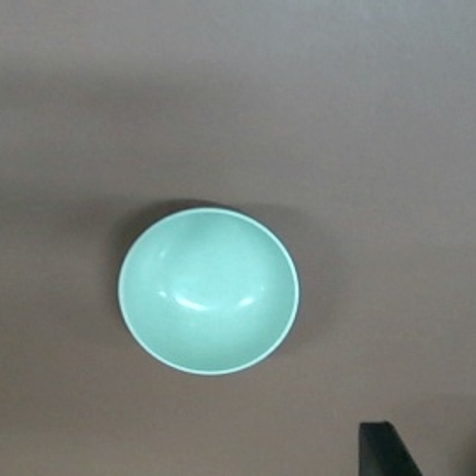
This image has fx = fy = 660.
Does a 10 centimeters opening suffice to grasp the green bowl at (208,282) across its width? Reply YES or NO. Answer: NO
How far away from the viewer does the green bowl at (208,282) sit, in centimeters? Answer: 54.2 centimeters
